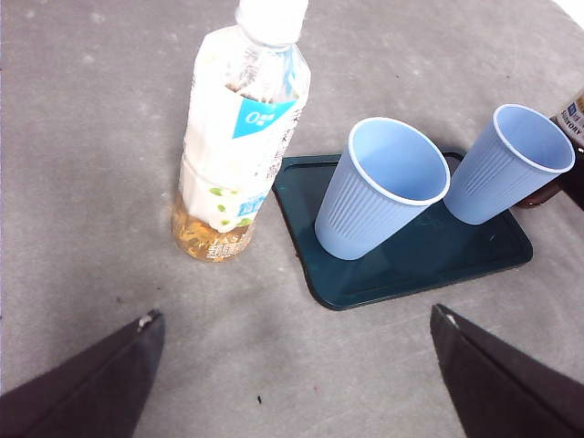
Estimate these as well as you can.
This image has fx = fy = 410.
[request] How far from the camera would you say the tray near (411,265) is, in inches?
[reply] 15.4 in
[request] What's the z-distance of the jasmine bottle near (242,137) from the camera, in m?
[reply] 0.220 m
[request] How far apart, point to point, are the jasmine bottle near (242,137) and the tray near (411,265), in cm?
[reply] 23.4 cm
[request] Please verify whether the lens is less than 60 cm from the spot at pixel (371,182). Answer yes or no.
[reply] yes
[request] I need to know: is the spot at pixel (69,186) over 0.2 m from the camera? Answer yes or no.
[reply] yes
